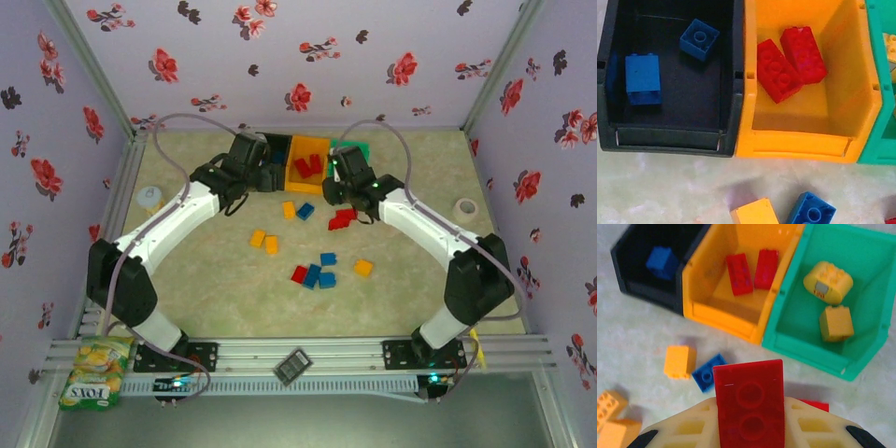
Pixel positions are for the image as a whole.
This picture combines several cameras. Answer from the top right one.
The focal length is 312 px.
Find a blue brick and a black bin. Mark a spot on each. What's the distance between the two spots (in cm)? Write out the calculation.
Blue brick: pixel (810, 223), depth ~ 29.1 cm
Black bin: pixel (667, 138), depth ~ 27.7 cm
Difference across the image ~ 15.3 cm
Depth difference = 29.1 - 27.7 = 1.4 cm
Distance = sqrt(difference across the image**2 + depth difference**2) = sqrt(15.3**2 + 1.4**2) = 15.4 cm
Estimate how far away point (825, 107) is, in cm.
34.6
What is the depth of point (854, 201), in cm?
32.0
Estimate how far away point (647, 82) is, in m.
0.295
